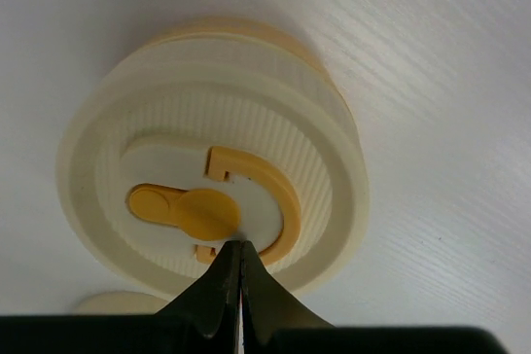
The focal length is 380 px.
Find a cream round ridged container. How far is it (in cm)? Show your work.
Position in the image: (222, 120)
Opposite edges: (56, 163), (361, 152)
Size in the image = √((361 − 56)² + (163 − 152)²) = 305 px
Actual size ≈ 10.4 cm
Distance from the camera = focal length × actual size / size in the image = 380 × 10.4 / 305 = 13.0 cm
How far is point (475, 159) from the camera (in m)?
0.188
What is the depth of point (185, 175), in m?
0.132
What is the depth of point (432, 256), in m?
0.229
